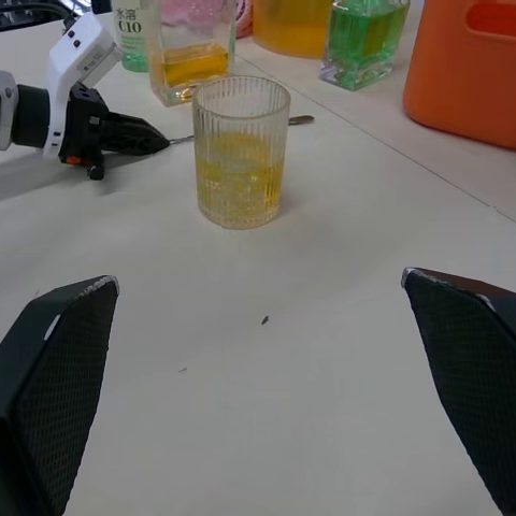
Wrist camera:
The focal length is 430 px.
depth of the little yellow-orange liquid seen at (239,169)
=> 30.2 cm from the camera.
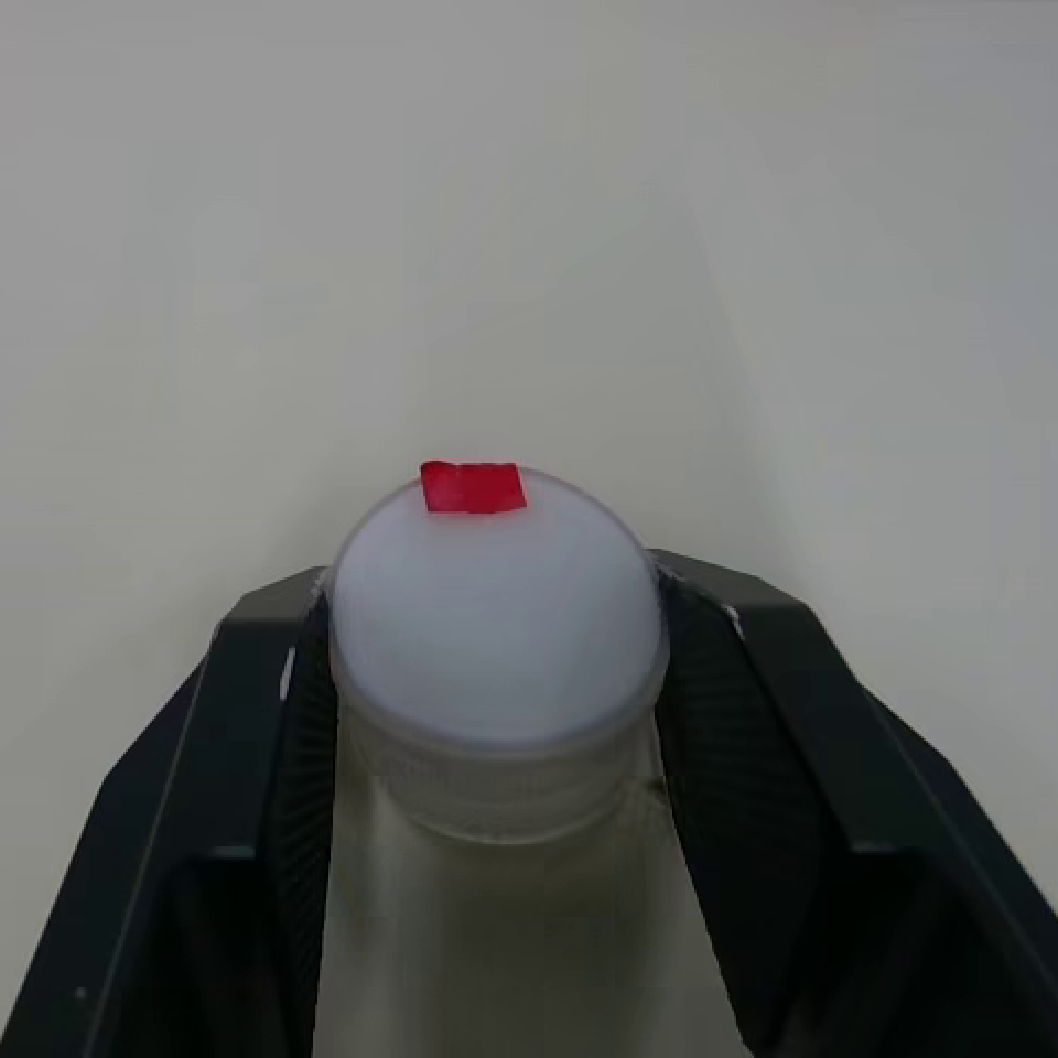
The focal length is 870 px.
depth of the small white cap
=> 8.1 cm from the camera.
